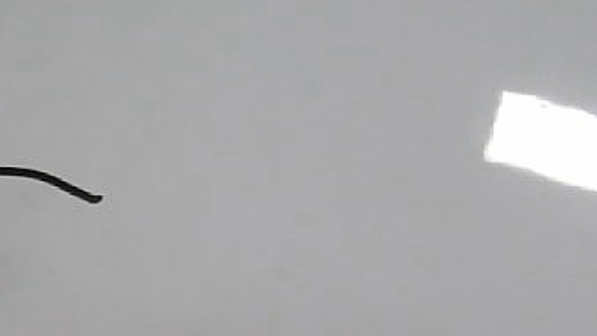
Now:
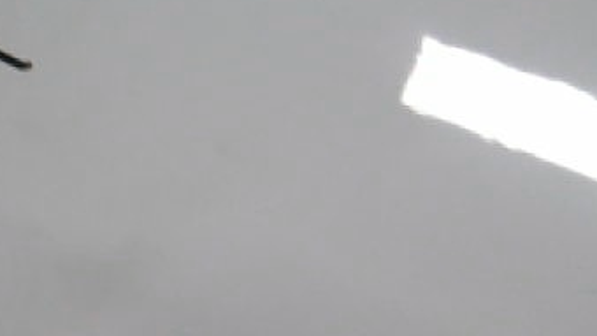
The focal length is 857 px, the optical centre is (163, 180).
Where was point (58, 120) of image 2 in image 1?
[132, 249]
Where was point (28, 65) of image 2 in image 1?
[100, 198]
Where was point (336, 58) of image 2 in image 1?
[391, 176]
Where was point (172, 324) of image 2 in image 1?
out of view
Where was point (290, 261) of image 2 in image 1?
out of view
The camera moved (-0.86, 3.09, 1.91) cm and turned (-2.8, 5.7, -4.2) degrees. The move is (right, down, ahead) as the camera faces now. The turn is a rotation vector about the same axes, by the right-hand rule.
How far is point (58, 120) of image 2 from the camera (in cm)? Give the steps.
Same point in image 1: (132, 249)
Lens distortion: small
Without the rotation = (132, 249) rotated by (2.8, -5.7, 4.2) degrees = (43, 202)
Disparity in y = 202 − 120 = 82 px
Pixels from centre = 202 − 180 = 22 px
Depth = (focal length × move down − pixels from centre × move ahead) ÷ disparity = (857 × 3.09 − 22 × 1.91) ÷ 82 = (2648.13 − 42.02) ÷ 82 = 2606.11 ÷ 82 = 31.8 cm
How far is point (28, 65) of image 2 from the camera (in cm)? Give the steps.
Same point in image 1: (100, 198)
Lens distortion: small
Without the rotation = (100, 198) rotated by (2.8, -5.7, 4.2) degrees = (14, 148)
Disparity in y = 148 − 65 = 83 px
Pixels from centre = 148 − 180 = -32 px
Depth = (focal length × move down − pixels from centre × move ahead) ÷ disparity = (857 × 3.09 − (-32) × 1.91) ÷ 83 = (2648.13 − (-61.12)) ÷ 83 = 2709.25 ÷ 83 = 32.6 cm
